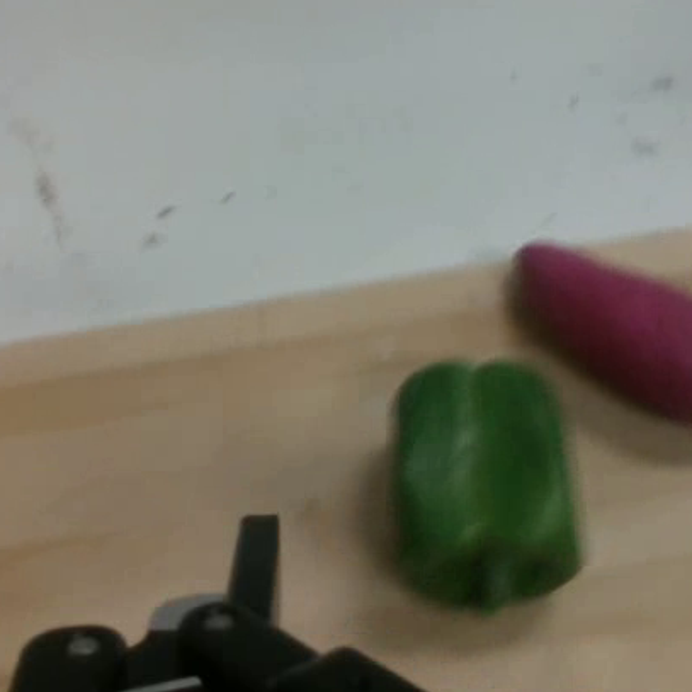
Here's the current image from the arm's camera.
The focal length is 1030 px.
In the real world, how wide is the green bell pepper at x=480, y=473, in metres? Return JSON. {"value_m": 0.059}
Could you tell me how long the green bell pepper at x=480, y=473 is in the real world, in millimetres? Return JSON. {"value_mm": 85}
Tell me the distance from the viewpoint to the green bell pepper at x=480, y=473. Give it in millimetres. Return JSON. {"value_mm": 343}
